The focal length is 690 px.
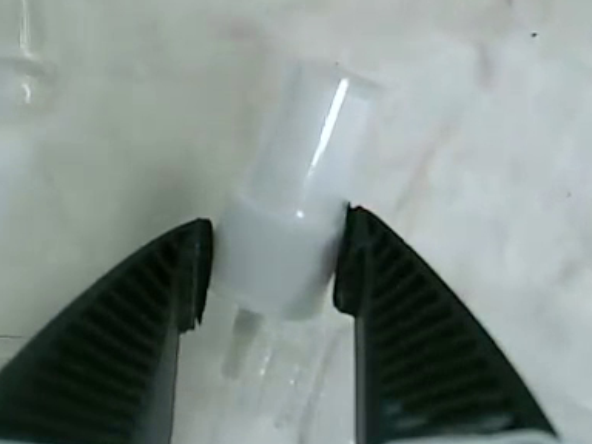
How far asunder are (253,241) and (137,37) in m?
0.069

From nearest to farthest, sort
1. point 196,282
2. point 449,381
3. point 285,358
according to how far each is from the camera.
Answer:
point 449,381, point 196,282, point 285,358

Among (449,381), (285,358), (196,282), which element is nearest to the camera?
(449,381)

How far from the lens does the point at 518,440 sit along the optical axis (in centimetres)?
8.5

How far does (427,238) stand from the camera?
0.533 ft

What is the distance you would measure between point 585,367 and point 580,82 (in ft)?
0.216

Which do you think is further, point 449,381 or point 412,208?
point 412,208

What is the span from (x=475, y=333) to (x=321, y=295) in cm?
4.5

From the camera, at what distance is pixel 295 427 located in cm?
15.9

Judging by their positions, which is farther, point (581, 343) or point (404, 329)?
point (581, 343)

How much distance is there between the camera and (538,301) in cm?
15.9

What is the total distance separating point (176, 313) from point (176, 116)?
6.8 centimetres

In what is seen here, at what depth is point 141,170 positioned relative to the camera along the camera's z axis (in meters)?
0.170

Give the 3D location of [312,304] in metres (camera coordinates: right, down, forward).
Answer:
(0.003, 0.017, 0.144)

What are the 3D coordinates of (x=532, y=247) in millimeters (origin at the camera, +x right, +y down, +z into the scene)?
(54, 6, 161)

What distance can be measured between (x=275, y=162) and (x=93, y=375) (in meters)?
0.060

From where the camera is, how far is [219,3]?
174mm

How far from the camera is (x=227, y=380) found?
0.530 feet

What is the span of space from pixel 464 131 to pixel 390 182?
0.022 metres

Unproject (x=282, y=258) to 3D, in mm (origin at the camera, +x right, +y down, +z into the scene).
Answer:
(-3, 7, 140)

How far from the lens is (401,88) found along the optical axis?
16.8 centimetres

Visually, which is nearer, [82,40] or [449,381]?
[449,381]

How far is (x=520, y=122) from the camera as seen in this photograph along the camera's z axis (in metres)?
0.164
